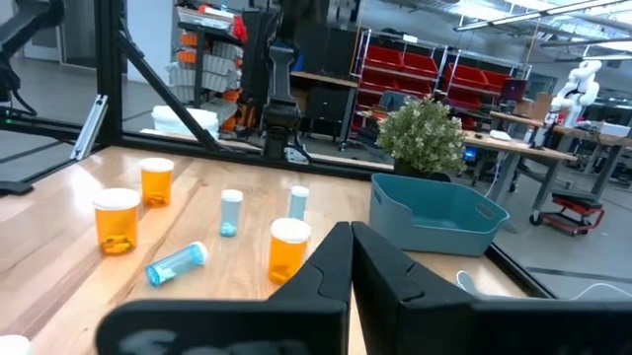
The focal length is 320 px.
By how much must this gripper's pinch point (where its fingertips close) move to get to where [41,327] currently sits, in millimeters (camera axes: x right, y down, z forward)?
(-236, 104, 151)

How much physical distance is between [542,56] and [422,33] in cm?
172.6

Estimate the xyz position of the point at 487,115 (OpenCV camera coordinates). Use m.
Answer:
(2.208, -0.820, 4.114)

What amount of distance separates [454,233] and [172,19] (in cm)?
429.5

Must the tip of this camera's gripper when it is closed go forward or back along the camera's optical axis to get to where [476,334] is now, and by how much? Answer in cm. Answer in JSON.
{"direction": "back", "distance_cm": 7.4}

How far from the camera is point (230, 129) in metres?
3.452

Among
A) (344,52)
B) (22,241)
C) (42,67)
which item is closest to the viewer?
(22,241)

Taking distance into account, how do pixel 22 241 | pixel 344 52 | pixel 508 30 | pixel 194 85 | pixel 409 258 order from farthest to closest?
pixel 508 30
pixel 344 52
pixel 194 85
pixel 22 241
pixel 409 258

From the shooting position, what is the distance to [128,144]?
70.1cm

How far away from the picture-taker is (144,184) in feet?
1.533

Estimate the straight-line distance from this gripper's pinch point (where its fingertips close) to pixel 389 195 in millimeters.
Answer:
491

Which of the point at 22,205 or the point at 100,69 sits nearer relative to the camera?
the point at 22,205

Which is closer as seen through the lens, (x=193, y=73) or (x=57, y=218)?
(x=57, y=218)

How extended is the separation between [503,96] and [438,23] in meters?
1.360

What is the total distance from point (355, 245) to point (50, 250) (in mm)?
404

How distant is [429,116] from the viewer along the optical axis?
64.3 cm

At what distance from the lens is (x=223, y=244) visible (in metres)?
0.421

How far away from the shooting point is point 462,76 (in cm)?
438.0

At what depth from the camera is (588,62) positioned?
9.328 ft

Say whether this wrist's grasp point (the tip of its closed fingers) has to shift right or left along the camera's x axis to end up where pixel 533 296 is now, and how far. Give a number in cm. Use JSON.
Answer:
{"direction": "right", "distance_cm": 27.9}

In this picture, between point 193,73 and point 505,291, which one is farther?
point 193,73

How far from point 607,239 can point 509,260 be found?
369.5cm

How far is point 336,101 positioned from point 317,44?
27.72 inches

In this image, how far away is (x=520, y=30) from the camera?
4.387m

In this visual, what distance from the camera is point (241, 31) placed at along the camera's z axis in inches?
116.32

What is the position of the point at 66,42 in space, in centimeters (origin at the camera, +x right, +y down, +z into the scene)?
(-328.4, -179.1, 415.2)

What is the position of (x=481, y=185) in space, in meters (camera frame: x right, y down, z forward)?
(1.881, 0.077, 3.637)
